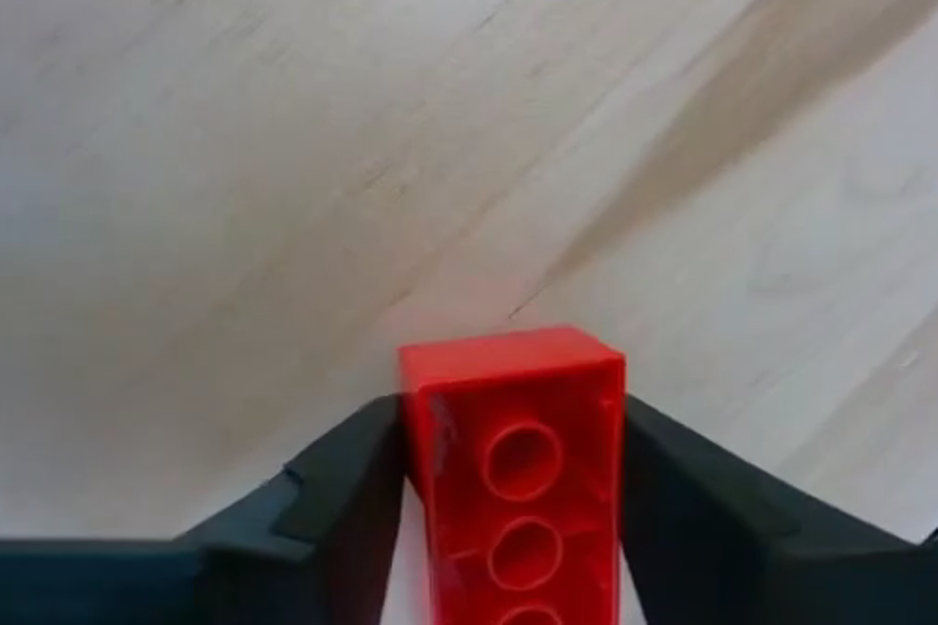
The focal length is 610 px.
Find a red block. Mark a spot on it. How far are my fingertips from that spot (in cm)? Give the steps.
Where the fingertips would meet: at (509, 425), depth ~ 11.0 cm
Red block: at (513, 408), depth ~ 8.5 cm
Forward = object depth - fingertip depth = 8.5 - 11.0 = -2.5 cm
Right of the fingertips ~ -0.2 cm
Down from the fingertips ~ -0.7 cm
Straight-line distance = sqrt(forward**2 + right**2 + down**2) = sqrt((-2.5)**2 + (-0.2)**2 + (-0.7)**2) = 2.6 cm
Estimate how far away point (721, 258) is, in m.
0.114
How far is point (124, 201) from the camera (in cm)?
9.1
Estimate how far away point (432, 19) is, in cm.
9.4
